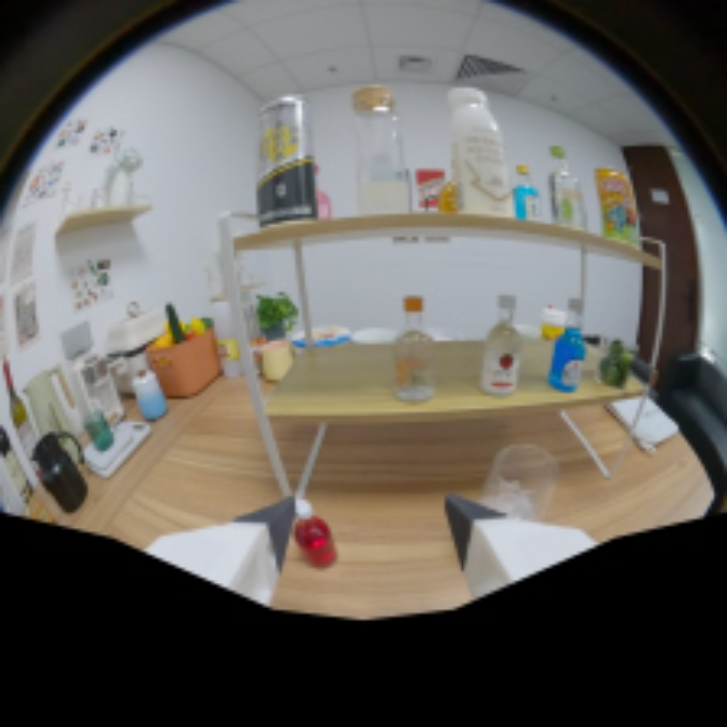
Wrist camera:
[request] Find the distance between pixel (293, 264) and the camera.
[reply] 78.0 inches.
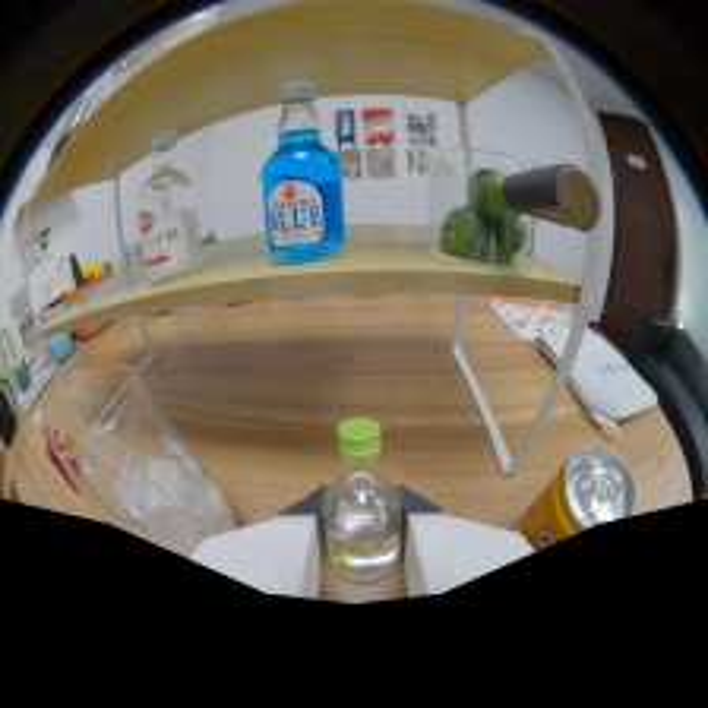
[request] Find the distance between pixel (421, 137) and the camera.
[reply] 54.0 inches.
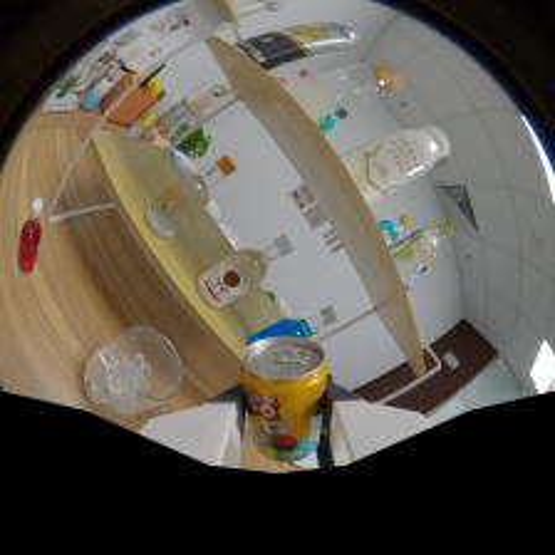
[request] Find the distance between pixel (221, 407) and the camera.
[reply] 3.5 inches.
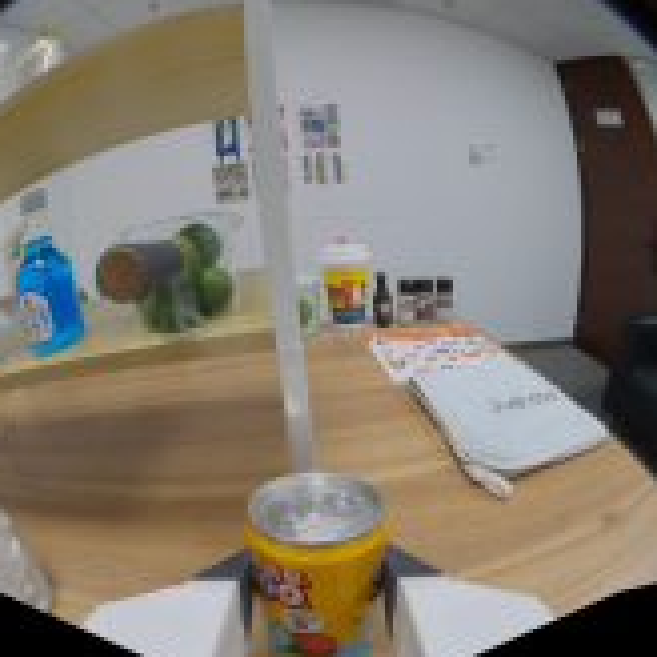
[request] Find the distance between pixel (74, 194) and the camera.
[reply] 63.1 inches.
